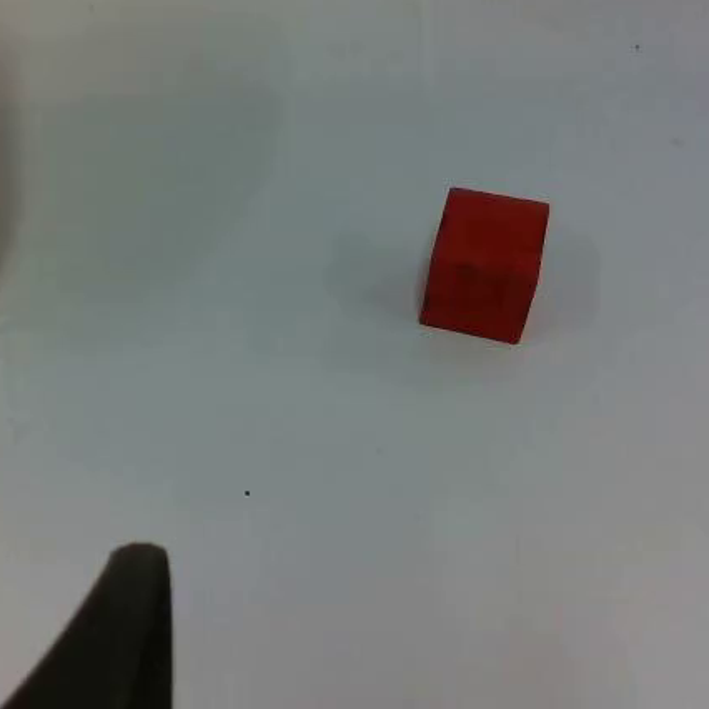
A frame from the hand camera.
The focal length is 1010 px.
Q: From where this photo was taken, how far away is the red block at 485,265?
A: Around 46.2 cm
Q: Does the red block at 485,265 measure wider than 2 cm across? Return a boolean.
A: True
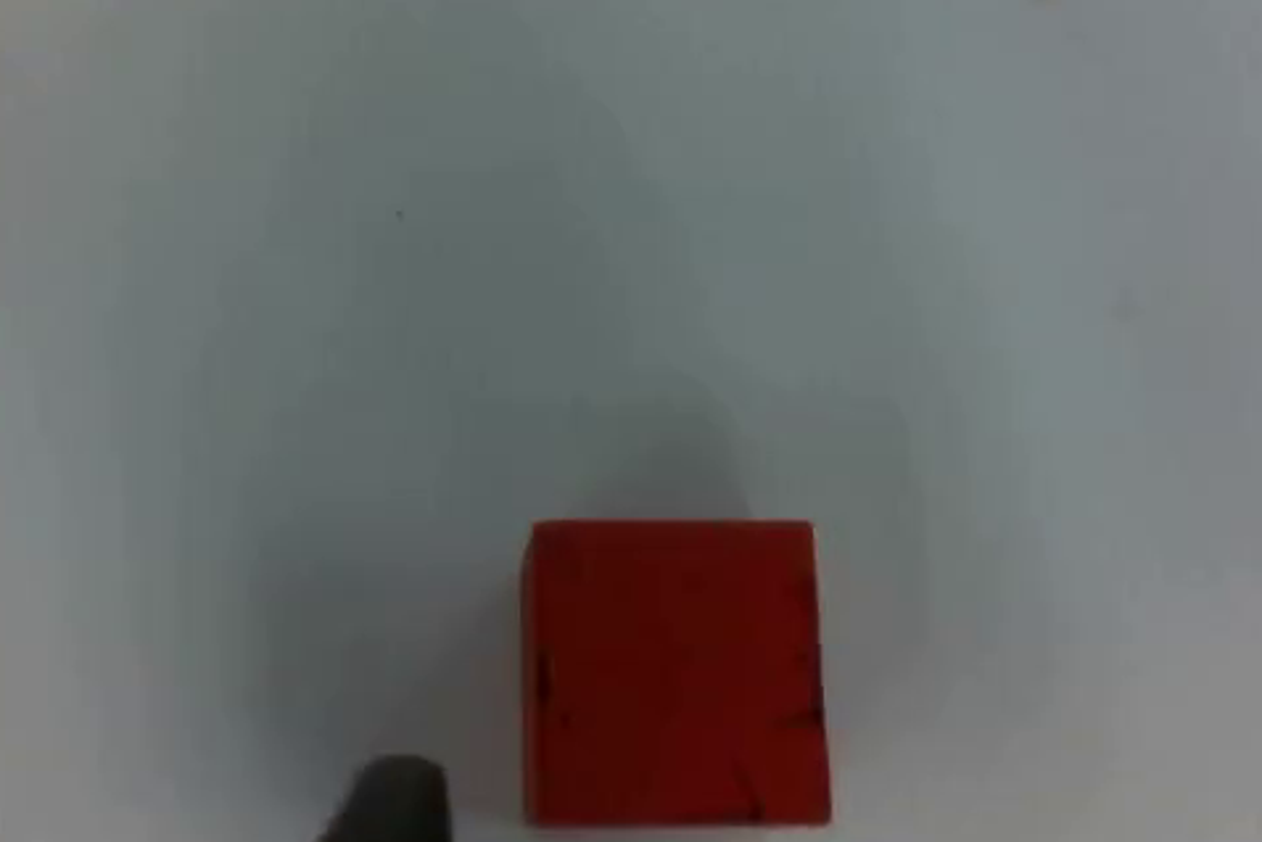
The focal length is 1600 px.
Q: From where this photo was taken, how far away is the red block at 671,671?
A: Around 26.4 cm
